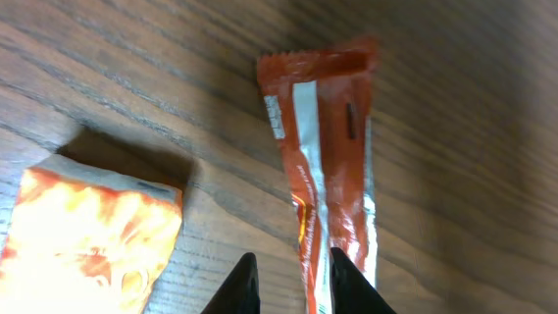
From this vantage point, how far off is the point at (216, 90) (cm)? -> 13.6 cm
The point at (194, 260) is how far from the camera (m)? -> 0.149 m
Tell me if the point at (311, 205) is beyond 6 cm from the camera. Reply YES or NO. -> YES
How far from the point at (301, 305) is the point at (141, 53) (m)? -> 0.145 m
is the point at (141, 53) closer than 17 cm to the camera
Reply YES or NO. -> YES
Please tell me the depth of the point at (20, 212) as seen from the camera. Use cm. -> 10.0 cm
